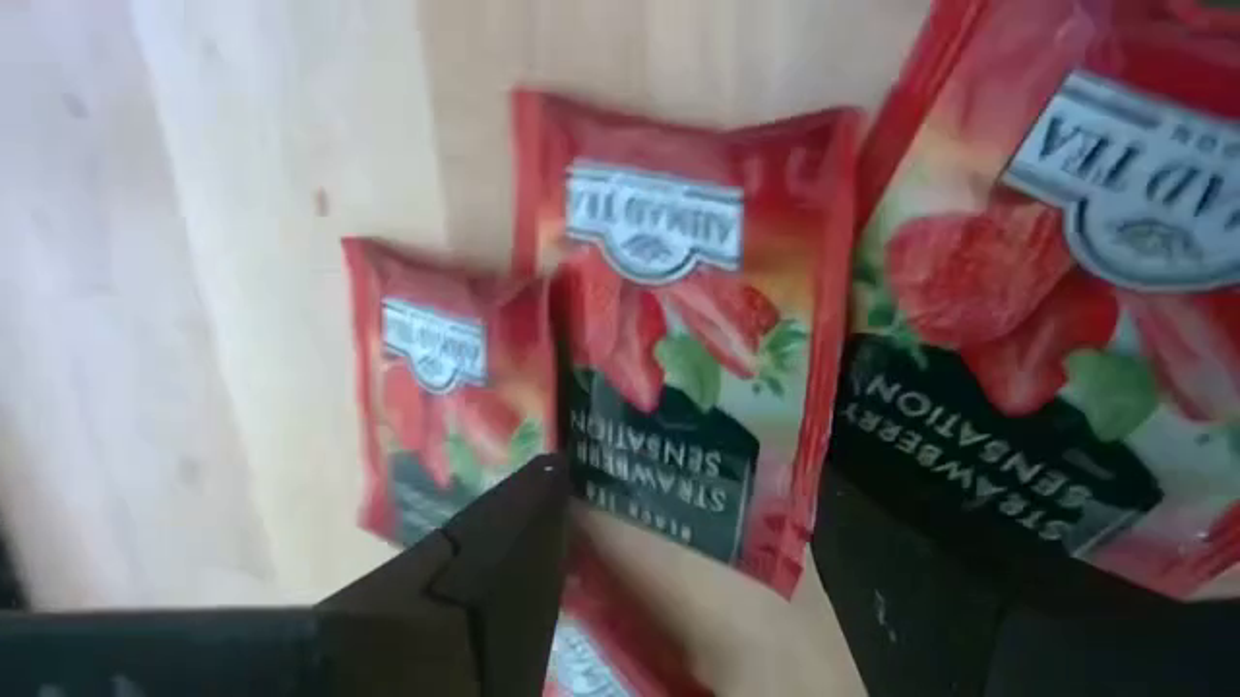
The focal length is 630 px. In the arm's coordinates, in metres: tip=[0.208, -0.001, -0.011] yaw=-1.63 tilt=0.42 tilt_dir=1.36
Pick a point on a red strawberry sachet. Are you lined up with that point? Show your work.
Red strawberry sachet: at (690, 332)
Spot straight below the gripper: (683, 466)
Gap right in the image ≈ 0.002 m
Gap up in the image ≈ 0.026 m
Image right, in the arm's axes = (cos(yaw), sin(yaw)) = (cos(-1.63), sin(-1.63)) = (-0.059, -0.998)
Image up, in the arm's axes = (-sin(yaw), cos(yaw)) = (0.998, -0.059)
Move = gap right * image right + gap up * image up = 0.002 * (-0.059, -0.998) + 0.026 * (0.998, -0.059) = (0.026, -0.004) m
Target = tip + move = (0.208, -0.001) + (0.026, -0.004) = (0.234, -0.005) m
Distance to move = sqrt(0.026^2 + (-0.004)^2) = 0.026 m
Lined up (within 0.02 m)? 0.026 >= 0.02, so no
